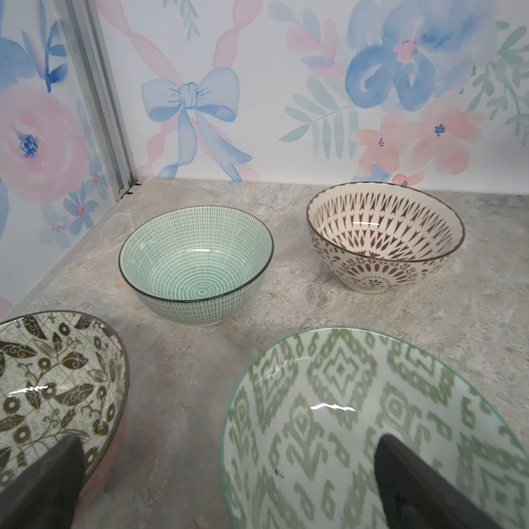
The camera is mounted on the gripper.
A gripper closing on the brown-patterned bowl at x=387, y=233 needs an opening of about 0.116 metres.
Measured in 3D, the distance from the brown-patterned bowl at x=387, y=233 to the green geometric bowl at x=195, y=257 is 0.179 metres.
